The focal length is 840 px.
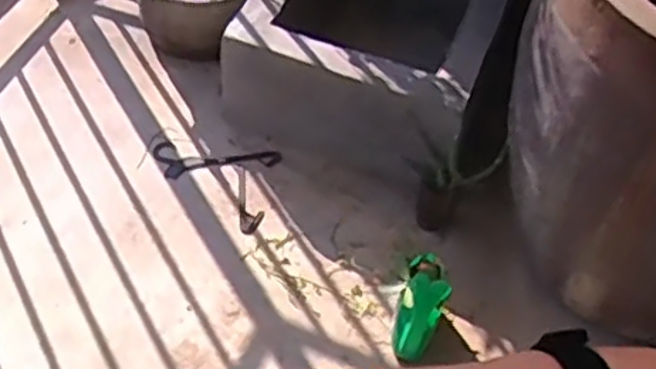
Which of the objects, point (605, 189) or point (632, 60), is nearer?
point (632, 60)

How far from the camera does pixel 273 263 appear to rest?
169.9 cm

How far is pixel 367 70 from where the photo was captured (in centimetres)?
166.5

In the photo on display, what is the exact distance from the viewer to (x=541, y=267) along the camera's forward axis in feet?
5.612

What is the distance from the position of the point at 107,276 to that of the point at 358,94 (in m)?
0.621

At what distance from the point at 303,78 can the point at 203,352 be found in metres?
0.583

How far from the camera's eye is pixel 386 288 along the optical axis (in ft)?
5.382

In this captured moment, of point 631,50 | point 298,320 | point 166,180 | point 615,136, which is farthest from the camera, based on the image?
point 166,180

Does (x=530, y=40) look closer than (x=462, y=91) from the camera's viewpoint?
Yes

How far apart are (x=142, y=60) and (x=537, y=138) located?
1076 millimetres

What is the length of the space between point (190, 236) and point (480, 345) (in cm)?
61.5

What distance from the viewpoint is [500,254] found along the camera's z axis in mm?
1713

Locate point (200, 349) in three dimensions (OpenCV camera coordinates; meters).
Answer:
(-0.241, 0.314, 1.575)

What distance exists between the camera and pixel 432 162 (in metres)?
1.588

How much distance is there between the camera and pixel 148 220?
174.4 cm

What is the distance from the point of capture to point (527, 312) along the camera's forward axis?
1660 mm

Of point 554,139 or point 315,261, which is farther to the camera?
point 315,261

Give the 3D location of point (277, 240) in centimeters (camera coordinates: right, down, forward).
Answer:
(-10.5, 11.6, 173.1)

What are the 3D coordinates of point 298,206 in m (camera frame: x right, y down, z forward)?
(-0.062, 0.046, 1.762)

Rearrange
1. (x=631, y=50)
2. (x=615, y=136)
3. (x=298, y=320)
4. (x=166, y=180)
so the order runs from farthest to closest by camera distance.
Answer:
(x=166, y=180) > (x=298, y=320) > (x=615, y=136) > (x=631, y=50)

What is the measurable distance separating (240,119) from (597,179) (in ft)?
2.732

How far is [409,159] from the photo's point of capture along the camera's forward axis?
67.52 inches

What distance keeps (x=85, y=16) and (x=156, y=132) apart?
1.578ft
